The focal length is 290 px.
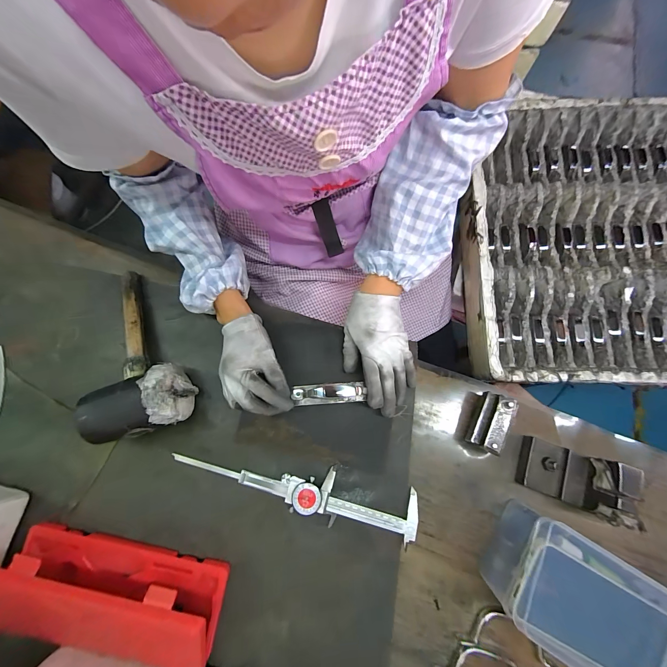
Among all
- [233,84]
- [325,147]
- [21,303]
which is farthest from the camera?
[21,303]

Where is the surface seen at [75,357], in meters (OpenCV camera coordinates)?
(-0.383, 0.035, 0.432)

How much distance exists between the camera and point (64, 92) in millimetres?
198

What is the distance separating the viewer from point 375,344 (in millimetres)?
378

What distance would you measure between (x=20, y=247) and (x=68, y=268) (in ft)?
0.390

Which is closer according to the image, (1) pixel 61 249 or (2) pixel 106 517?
(2) pixel 106 517

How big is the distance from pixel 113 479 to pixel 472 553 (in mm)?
485

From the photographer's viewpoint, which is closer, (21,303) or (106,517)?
(106,517)

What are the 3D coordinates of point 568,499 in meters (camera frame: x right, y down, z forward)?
(0.287, 0.203, 0.355)

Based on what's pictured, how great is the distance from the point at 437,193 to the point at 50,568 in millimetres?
656

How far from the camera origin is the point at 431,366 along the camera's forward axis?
0.434 metres

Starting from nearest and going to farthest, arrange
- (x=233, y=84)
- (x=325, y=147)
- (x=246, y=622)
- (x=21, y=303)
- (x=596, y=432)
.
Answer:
(x=233, y=84), (x=325, y=147), (x=246, y=622), (x=596, y=432), (x=21, y=303)

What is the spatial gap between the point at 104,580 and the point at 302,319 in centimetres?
40.6

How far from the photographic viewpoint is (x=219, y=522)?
380 millimetres

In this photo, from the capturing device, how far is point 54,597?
300 mm

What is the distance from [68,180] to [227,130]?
1.675 metres

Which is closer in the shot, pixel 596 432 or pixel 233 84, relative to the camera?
pixel 233 84

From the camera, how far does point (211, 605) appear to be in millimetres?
343

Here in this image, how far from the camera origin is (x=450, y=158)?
0.344 meters

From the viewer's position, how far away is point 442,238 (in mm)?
405

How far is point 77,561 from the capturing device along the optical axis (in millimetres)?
358

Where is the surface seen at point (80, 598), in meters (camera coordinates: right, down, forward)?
(-0.261, 0.273, 0.299)

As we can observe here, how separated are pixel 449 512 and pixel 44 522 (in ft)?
1.696
